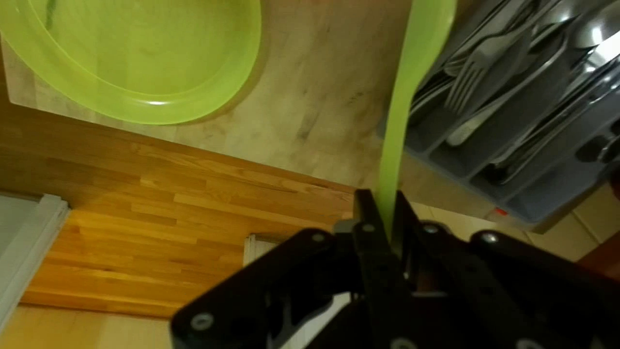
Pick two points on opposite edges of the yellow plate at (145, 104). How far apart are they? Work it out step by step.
Physical size ≈ 17.3 cm
Edge pixels: (23, 62), (255, 62)
Size in the image = 255 - 23 = 232 px
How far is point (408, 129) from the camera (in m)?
0.345
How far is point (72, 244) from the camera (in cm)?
182.0
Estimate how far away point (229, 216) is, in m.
1.808
